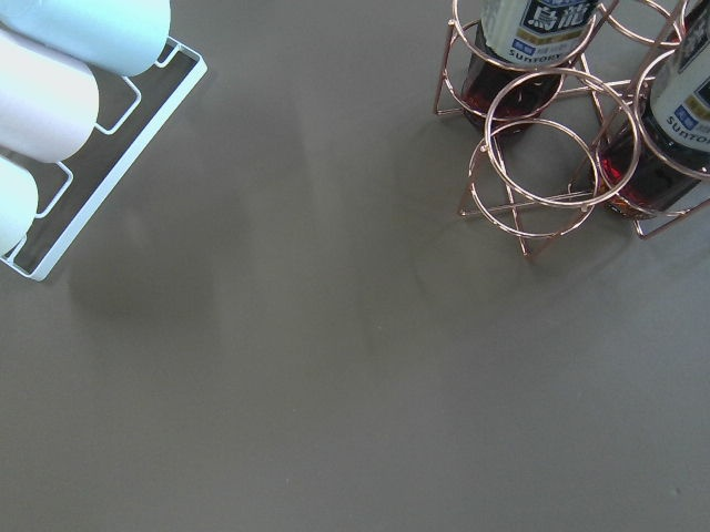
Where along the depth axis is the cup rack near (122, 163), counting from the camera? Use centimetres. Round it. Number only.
42
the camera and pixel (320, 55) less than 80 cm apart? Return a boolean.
True
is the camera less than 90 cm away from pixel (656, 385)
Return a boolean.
True
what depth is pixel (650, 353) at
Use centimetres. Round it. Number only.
37
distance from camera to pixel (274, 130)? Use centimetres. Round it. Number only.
43
